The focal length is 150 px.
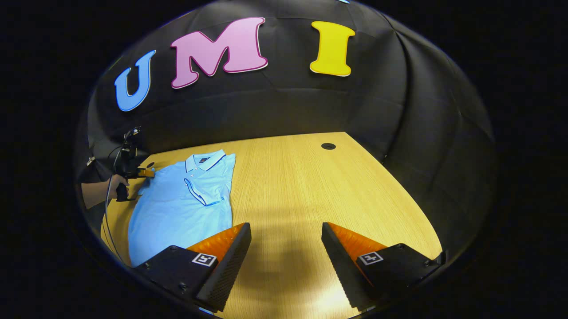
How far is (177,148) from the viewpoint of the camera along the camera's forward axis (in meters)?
0.581

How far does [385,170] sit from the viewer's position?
13.92 inches

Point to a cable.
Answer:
[106, 208]

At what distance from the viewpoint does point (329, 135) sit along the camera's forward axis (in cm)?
59.1

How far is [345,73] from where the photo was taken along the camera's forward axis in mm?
395

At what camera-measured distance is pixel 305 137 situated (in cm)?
58.9

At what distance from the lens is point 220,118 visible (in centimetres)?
50.5

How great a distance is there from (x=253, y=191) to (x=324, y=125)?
1.443ft

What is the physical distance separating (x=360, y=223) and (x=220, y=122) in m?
0.600

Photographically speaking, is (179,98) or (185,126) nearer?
(179,98)

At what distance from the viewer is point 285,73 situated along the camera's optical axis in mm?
401

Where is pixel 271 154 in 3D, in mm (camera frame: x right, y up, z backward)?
(-45, 34, -490)

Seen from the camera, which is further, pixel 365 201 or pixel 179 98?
pixel 179 98

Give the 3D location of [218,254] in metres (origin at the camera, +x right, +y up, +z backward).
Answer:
(-0.049, -0.077, -0.076)

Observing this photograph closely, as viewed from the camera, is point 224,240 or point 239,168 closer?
point 224,240

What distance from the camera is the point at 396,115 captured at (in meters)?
0.510

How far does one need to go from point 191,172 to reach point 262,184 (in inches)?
10.76

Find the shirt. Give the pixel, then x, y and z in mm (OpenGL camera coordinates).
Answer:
[178, 208], at (-279, -136, -277)

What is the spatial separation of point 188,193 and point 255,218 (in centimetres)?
22.5
